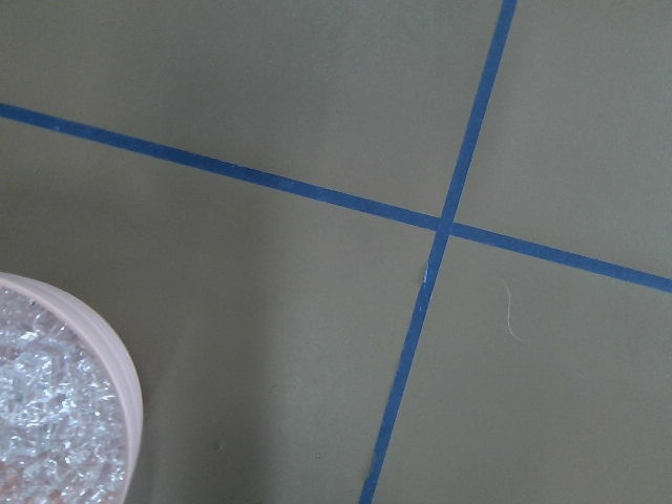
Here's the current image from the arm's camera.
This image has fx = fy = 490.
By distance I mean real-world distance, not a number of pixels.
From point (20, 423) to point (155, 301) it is 11.2 centimetres.
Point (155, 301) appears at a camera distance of 36.2 centimetres.
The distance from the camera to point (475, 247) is 36.4 centimetres.
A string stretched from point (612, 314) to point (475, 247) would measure 12.0 centimetres.
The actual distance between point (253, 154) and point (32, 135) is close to 15.9 centimetres.
